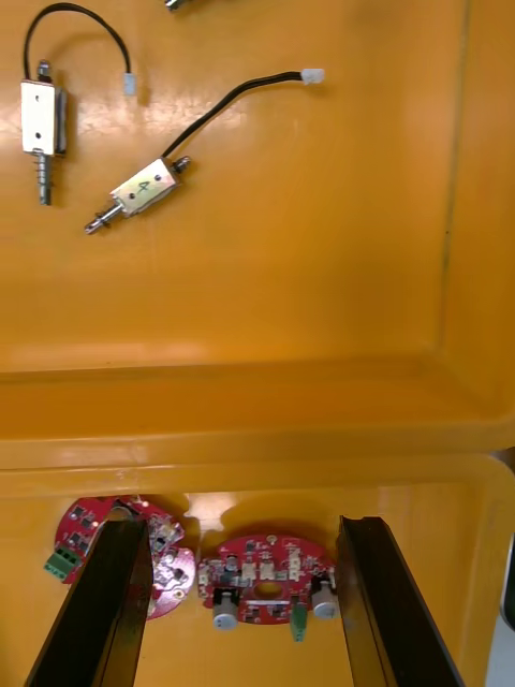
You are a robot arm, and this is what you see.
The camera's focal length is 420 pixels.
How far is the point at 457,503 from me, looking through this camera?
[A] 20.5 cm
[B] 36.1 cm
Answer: [A]
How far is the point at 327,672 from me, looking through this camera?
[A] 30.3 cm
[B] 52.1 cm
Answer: [A]
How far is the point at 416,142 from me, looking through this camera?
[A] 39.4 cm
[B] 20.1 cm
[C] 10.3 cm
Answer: [B]
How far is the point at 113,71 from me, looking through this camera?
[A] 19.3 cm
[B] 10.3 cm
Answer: [A]
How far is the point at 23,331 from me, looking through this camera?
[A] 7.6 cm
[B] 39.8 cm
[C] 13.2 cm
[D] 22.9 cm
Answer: [D]
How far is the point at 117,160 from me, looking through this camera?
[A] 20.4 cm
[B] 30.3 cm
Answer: [A]
